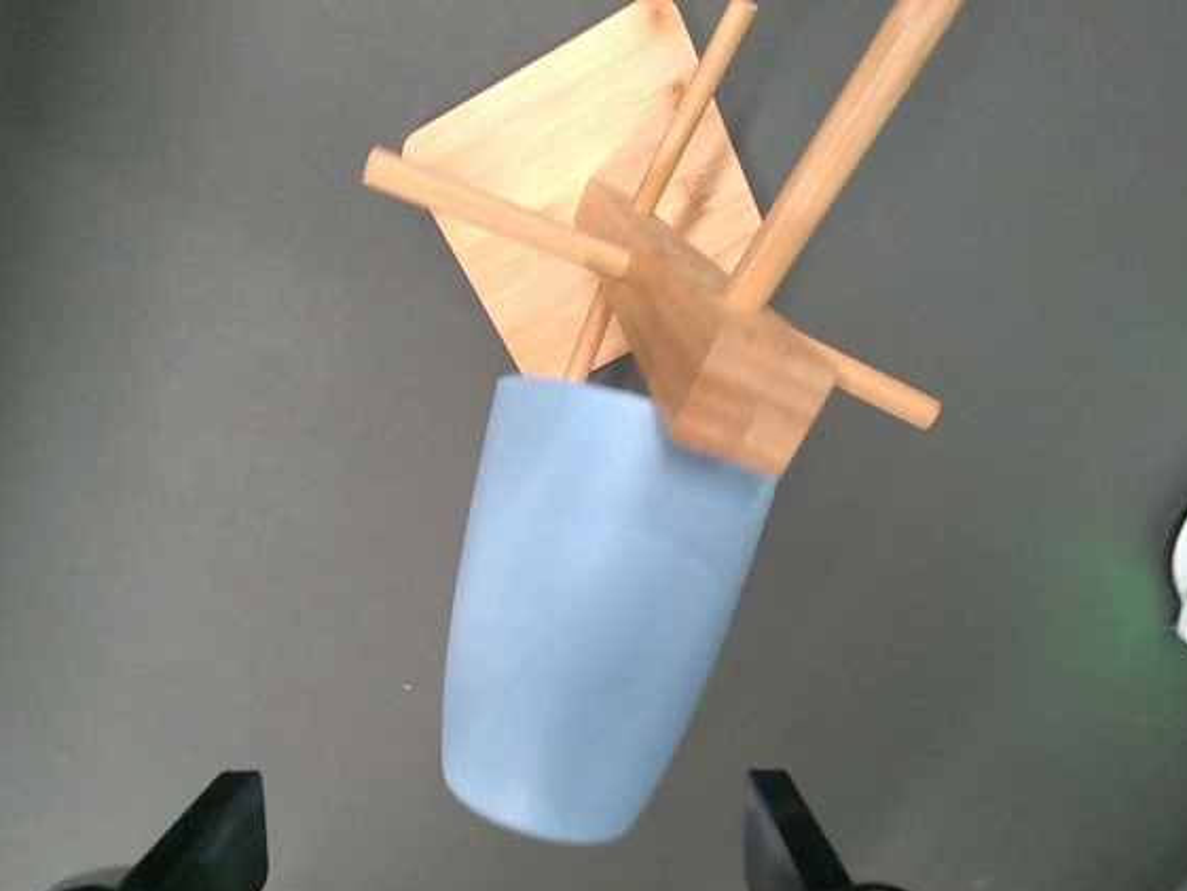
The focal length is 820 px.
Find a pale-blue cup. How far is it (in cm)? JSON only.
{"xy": [610, 540], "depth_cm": 18.9}
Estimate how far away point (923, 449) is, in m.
0.528
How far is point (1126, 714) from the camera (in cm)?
62.7
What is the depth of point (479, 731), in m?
0.211
